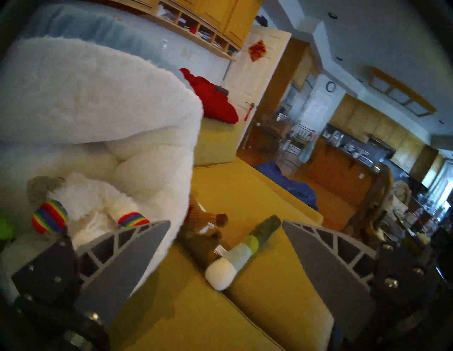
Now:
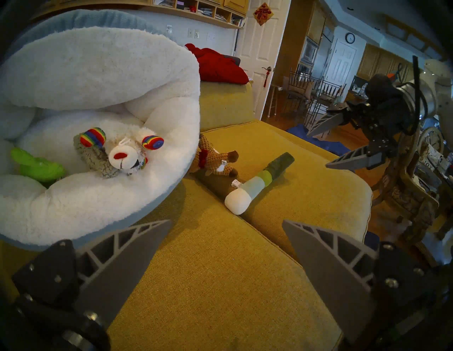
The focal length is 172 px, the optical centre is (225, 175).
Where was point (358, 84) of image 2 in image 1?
[329, 130]
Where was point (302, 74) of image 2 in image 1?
[280, 114]
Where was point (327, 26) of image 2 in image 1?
[312, 73]
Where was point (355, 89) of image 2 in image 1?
[325, 135]
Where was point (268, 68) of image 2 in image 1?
[252, 104]
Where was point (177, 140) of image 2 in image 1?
[163, 209]
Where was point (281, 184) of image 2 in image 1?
[266, 250]
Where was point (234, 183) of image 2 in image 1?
[217, 250]
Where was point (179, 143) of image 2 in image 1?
[166, 214]
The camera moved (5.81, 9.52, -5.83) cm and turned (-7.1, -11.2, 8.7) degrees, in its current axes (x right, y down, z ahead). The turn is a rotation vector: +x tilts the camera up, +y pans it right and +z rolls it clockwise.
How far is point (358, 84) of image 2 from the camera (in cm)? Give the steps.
Match in image 1: (329, 130)
Lens distortion: too large to triangulate
Depth by eye ≈ 388.7 cm
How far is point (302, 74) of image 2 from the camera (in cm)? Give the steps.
Match in image 1: (280, 114)
Lens distortion: too large to triangulate
Depth by eye ≈ 324.7 cm
